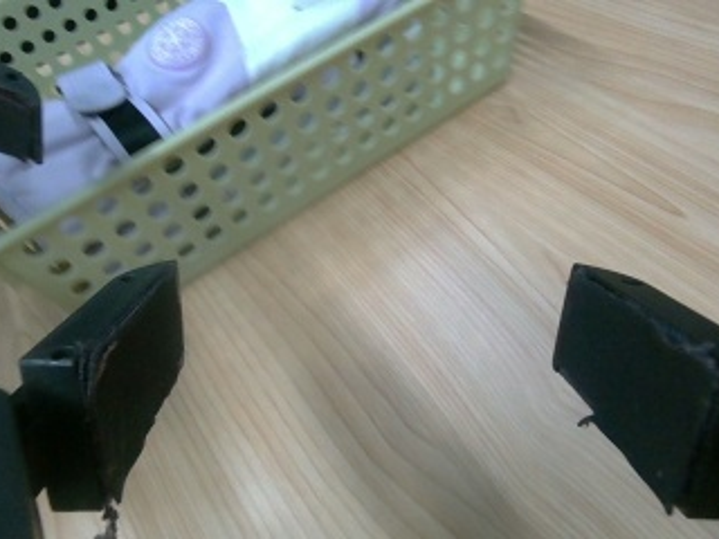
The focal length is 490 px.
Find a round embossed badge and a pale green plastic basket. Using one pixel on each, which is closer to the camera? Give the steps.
Round embossed badge: pixel (180, 39), depth: about 23.6 cm
Pale green plastic basket: pixel (228, 178), depth: about 21.0 cm
Depths: 21.0 < 23.6
Answer: pale green plastic basket
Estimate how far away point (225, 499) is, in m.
0.18
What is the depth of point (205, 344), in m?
0.22
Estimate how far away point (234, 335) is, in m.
0.22
